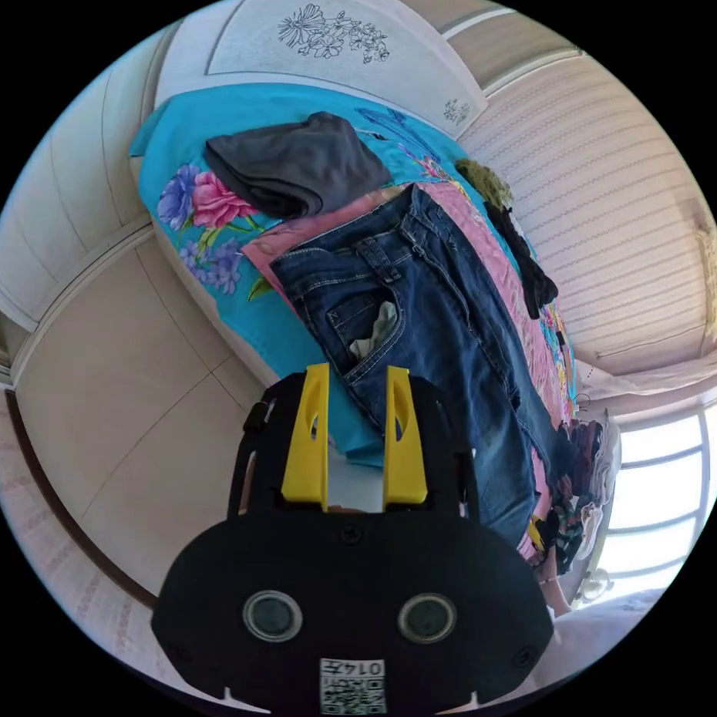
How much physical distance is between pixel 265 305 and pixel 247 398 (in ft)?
1.75

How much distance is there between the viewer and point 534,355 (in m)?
0.58

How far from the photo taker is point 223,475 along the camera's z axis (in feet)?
1.79

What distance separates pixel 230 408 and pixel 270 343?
1.707 feet

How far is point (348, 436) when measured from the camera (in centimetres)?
25.0

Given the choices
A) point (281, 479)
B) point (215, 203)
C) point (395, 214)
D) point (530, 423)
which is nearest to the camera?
point (281, 479)

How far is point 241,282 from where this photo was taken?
21.3cm

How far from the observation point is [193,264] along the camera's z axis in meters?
0.21

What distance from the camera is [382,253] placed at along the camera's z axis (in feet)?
0.79

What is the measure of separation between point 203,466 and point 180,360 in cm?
34.3

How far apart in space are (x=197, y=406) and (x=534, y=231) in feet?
7.48

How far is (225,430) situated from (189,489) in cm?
23.7

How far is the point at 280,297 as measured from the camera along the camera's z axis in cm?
22.3

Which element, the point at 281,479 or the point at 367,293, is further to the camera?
the point at 367,293

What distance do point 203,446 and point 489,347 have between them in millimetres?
794

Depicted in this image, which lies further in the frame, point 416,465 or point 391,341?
point 391,341

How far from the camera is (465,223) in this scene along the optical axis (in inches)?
19.31

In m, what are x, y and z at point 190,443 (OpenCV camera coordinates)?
(-0.525, 0.260, 0.522)

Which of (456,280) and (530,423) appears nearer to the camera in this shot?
(456,280)

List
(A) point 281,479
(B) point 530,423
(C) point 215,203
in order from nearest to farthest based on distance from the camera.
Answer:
(A) point 281,479 < (C) point 215,203 < (B) point 530,423

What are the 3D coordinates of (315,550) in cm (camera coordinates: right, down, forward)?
(-1.1, 4.7, 4.0)

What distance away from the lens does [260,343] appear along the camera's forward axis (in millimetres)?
232

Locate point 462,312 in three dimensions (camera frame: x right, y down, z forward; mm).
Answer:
(151, -67, 289)
